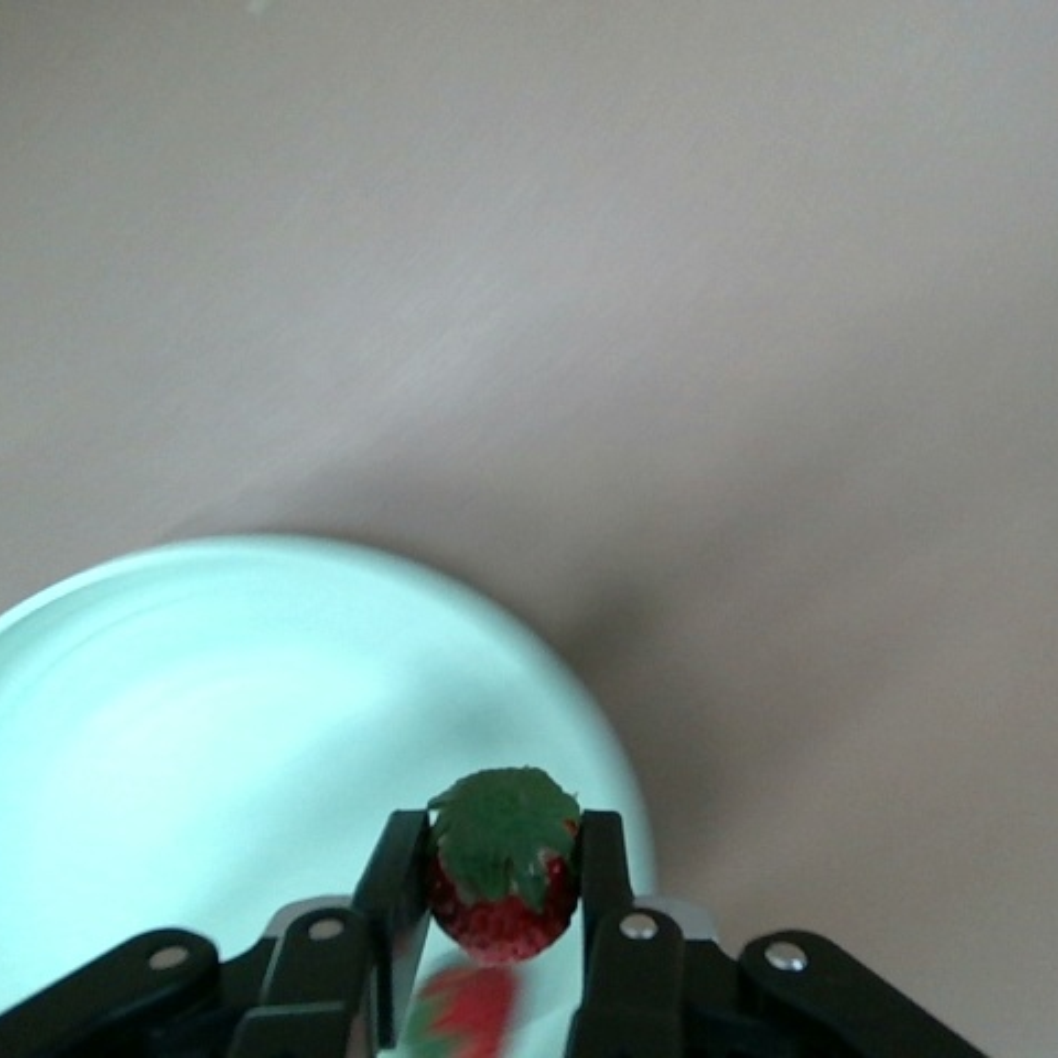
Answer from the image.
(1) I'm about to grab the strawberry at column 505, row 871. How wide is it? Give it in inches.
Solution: 1.0in
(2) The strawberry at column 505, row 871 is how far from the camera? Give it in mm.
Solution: 141mm
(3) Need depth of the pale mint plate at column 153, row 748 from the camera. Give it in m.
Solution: 0.230m
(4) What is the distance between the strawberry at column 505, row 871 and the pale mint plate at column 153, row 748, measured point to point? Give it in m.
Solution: 0.135m
